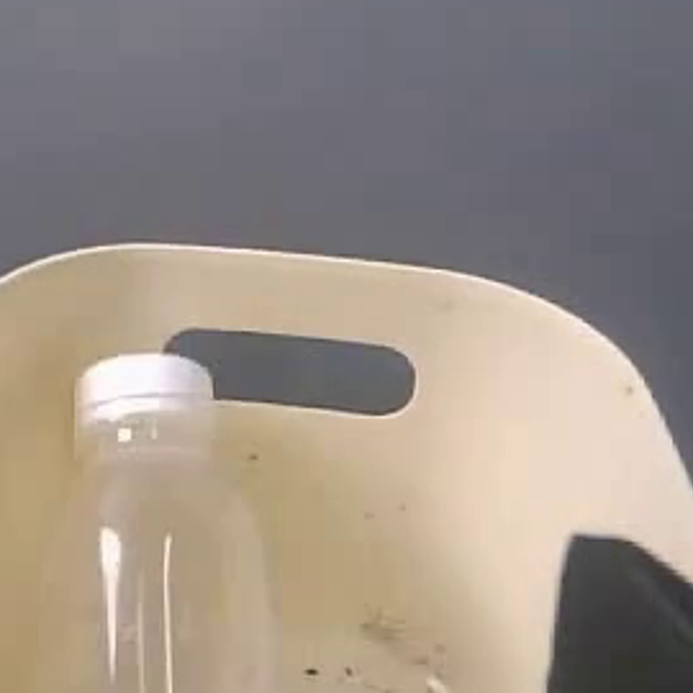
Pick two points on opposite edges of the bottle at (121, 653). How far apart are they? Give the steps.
Real size ≈ 7.6 cm
Opposite edges: (39, 653), (273, 653)
Size in the image = 273 − 39 = 234 px
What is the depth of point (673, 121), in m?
0.637
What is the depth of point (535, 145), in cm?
64.6
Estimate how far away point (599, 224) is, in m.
0.668
